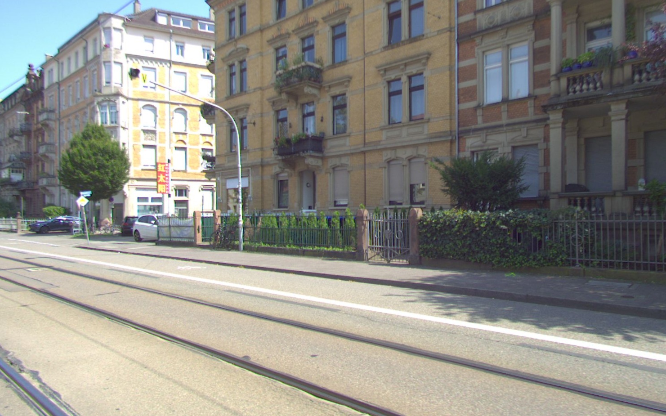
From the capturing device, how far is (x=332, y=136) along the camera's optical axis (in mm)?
23547

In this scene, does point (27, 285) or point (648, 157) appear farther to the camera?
point (648, 157)

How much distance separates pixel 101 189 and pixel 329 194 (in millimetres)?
23883

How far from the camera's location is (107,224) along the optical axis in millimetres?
44724

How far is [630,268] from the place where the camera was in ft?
30.2

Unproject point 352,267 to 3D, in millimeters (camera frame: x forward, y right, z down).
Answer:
(12606, 575, 1628)

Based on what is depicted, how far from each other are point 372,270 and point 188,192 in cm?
3843

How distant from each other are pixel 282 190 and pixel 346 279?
675 inches

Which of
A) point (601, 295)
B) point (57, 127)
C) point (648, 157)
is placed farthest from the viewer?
point (57, 127)

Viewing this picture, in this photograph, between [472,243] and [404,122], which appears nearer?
[472,243]

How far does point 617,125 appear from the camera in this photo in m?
12.4

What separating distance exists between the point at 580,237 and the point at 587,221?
0.62 m

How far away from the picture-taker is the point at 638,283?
334 inches

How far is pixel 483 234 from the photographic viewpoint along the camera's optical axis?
1107 cm

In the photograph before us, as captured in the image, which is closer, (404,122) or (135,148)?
(404,122)

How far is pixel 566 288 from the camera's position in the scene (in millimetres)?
8288

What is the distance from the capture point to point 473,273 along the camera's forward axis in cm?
1083

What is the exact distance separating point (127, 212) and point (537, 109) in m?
39.5

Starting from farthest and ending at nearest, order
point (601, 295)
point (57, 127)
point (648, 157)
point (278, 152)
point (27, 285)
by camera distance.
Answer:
point (57, 127) > point (278, 152) > point (648, 157) > point (27, 285) > point (601, 295)

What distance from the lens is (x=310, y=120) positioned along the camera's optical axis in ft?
83.7

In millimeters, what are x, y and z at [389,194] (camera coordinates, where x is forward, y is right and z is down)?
(20711, 2660, -597)

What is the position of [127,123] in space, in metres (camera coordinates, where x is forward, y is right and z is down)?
(44.46, -19.70, -7.92)

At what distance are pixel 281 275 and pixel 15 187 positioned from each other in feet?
217
